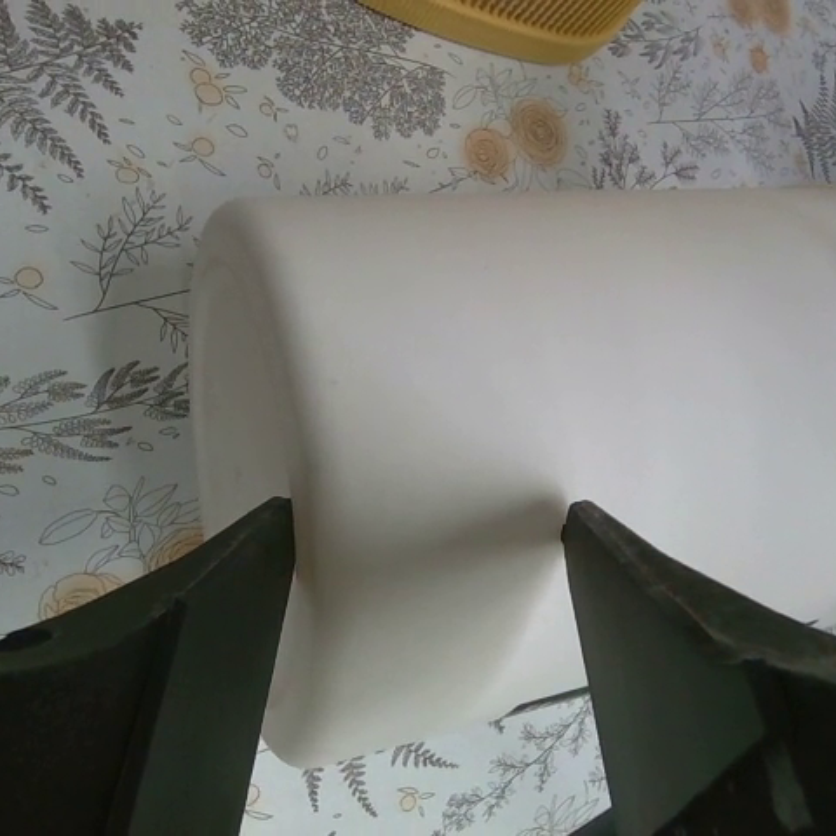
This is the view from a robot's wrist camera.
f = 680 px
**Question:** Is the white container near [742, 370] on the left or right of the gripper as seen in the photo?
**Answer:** I'm going with right.

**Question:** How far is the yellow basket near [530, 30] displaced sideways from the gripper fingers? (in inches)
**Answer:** 1.9 in to the right to line up with the yellow basket near [530, 30].

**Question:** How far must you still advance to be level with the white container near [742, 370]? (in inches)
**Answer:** About 1.7 in along the axis.

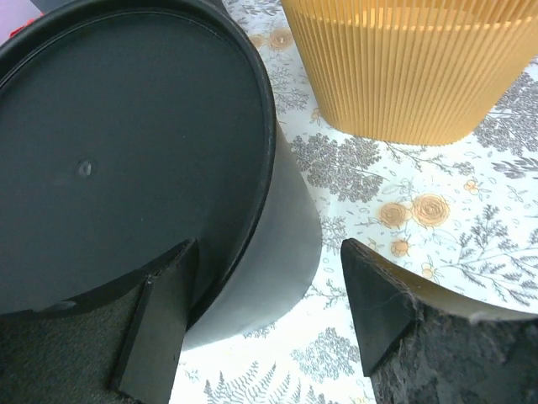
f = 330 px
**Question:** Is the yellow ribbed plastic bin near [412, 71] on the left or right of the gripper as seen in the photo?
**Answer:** I'm going with right.

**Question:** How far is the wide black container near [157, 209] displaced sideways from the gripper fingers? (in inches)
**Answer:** 2.3 in to the left to line up with the wide black container near [157, 209].

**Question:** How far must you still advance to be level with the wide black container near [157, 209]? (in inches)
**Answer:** About 1.0 in along the axis.

